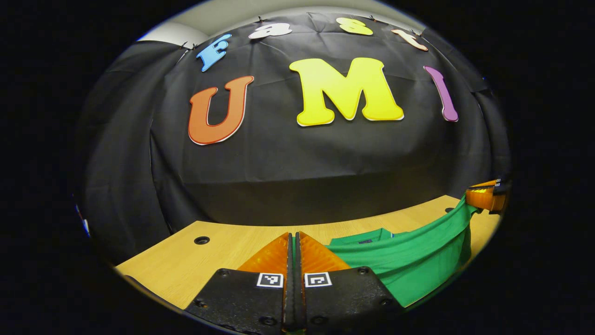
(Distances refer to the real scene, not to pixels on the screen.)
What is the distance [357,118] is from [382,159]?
0.149 meters

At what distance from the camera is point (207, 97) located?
0.450m

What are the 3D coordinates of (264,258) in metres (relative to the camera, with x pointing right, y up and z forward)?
(-0.024, -0.075, 0.094)

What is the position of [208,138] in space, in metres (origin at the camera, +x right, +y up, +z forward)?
(-0.307, 0.133, 0.440)

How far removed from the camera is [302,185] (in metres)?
0.398

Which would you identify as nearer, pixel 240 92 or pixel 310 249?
pixel 310 249

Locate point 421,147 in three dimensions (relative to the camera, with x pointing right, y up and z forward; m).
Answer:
(0.408, 0.090, 0.349)

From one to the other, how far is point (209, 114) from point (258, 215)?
0.447 meters

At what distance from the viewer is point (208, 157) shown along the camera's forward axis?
0.436 meters

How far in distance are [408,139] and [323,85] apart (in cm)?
32.2

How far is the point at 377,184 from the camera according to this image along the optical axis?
1.244 ft

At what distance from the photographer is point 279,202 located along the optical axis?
1.375 ft

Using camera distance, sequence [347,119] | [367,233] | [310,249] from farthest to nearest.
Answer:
1. [347,119]
2. [367,233]
3. [310,249]

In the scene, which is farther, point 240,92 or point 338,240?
point 240,92

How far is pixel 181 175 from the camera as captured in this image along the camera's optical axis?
1.478 feet

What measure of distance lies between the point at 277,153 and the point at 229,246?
0.316 meters

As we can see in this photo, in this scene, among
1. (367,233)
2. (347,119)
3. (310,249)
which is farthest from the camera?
(347,119)

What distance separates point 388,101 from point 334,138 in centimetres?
24.1

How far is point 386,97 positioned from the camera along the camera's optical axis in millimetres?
351

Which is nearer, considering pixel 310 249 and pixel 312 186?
pixel 310 249

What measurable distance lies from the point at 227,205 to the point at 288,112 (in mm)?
385

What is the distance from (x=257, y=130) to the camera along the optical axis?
0.419 metres

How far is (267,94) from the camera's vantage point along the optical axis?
420 mm
